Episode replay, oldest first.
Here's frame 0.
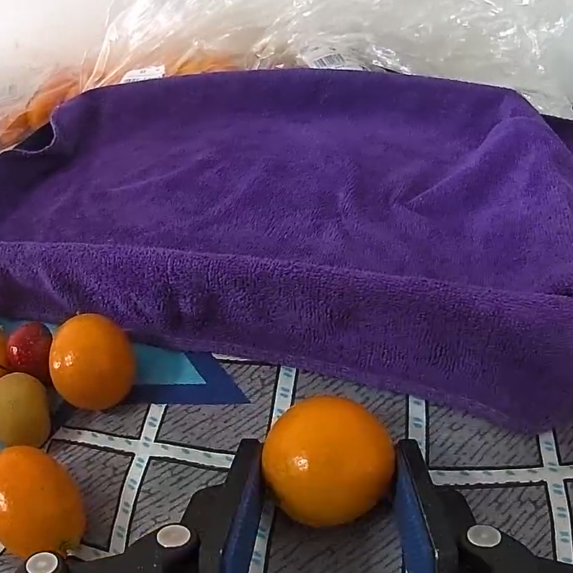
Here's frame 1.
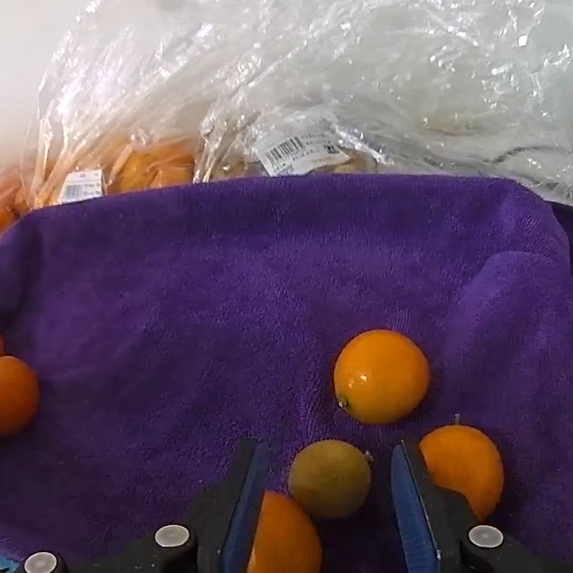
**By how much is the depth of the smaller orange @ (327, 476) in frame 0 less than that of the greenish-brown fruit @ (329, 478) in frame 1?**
30 mm

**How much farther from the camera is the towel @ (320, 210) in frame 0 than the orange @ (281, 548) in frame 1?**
82 mm

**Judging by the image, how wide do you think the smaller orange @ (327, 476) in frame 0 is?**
32 mm

